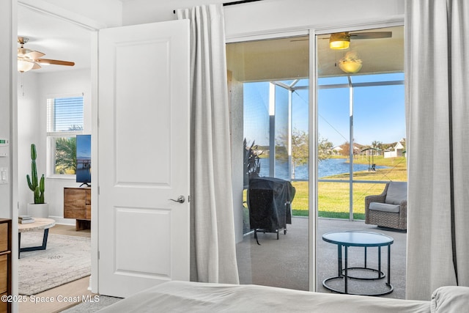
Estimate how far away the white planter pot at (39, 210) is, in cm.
764.1
